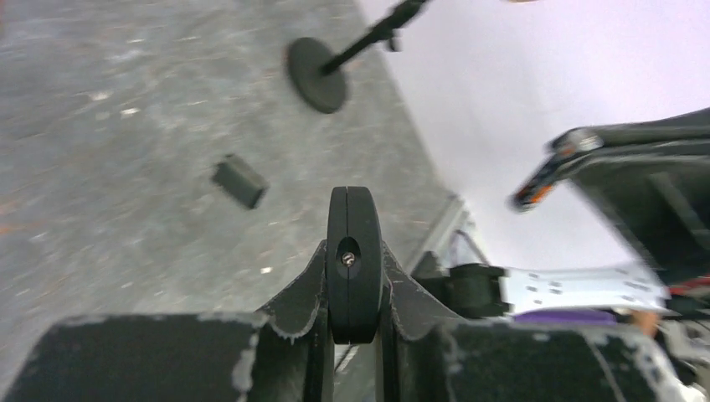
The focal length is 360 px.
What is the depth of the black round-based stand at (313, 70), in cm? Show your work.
Actual size ≈ 11.3 cm
Opposite edges: (300, 39), (332, 112)
Size in pixels = √((332 − 300)² + (112 − 39)²) = 80 px
Distance from the camera = focal length × actual size ÷ size in pixels = 360 × 11.3 ÷ 80 = 50.9 cm
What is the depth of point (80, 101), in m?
0.300
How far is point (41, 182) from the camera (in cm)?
26.9
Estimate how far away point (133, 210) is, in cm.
31.1
